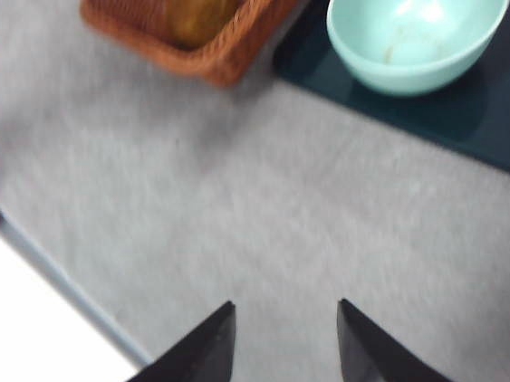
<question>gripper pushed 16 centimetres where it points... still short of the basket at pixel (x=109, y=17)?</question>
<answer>Yes</answer>
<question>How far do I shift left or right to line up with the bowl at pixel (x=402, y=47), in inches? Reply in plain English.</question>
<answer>Measured left/right from the fingertips, the bowl at pixel (x=402, y=47) sits 3.8 inches right.</answer>
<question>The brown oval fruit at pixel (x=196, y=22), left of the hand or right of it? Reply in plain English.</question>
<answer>With respect to the fingers, the brown oval fruit at pixel (x=196, y=22) is located on the left.</answer>
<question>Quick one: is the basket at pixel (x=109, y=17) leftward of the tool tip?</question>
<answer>Yes</answer>
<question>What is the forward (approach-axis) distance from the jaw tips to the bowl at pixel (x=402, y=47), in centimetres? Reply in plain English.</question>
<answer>The fingertips would come level with the bowl at pixel (x=402, y=47) after a forward move of 25.9 centimetres.</answer>
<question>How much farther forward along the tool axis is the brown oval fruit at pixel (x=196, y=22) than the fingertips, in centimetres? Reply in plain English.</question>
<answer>Along the tool axis, the brown oval fruit at pixel (x=196, y=22) sits beyond the tool tip by 31.6 centimetres.</answer>
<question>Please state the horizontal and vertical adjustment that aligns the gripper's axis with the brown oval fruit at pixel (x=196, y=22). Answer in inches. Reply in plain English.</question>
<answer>To line the gripper up with the brown oval fruit at pixel (x=196, y=22) in its own frame, it should move 3.2 inches left and 4.0 inches up.</answer>
